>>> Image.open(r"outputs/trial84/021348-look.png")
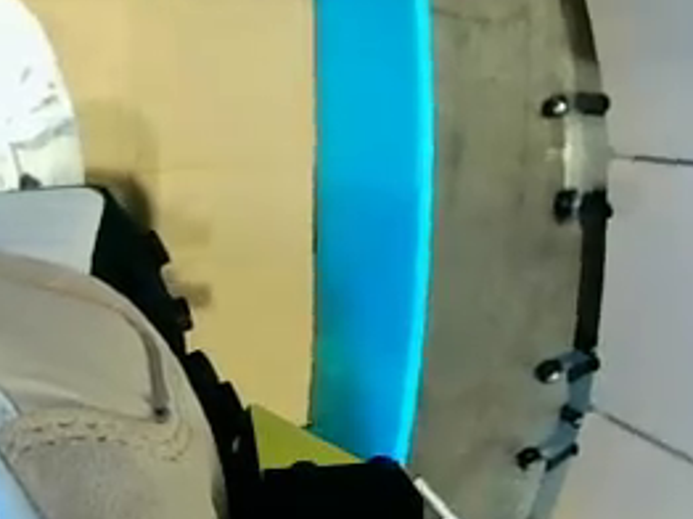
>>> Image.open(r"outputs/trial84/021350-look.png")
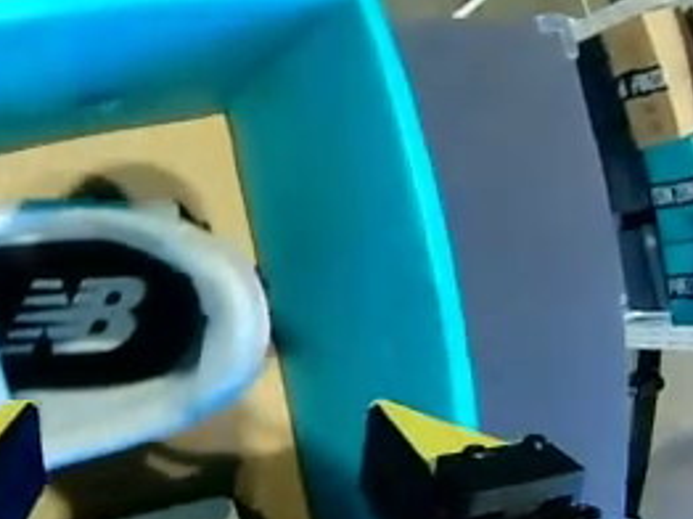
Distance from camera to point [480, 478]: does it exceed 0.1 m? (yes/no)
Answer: no
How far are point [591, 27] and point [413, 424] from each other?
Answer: ~1.37 m
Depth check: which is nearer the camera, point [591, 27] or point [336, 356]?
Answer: point [336, 356]
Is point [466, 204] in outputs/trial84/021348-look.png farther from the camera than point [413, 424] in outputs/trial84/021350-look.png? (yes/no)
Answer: yes
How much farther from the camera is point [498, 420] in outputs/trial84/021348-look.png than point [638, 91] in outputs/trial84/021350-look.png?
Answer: 0.61 m
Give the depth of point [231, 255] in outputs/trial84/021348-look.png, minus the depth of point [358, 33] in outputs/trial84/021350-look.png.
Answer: 0.23 m
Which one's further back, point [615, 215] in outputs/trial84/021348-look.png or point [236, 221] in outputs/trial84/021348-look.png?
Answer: point [615, 215] in outputs/trial84/021348-look.png
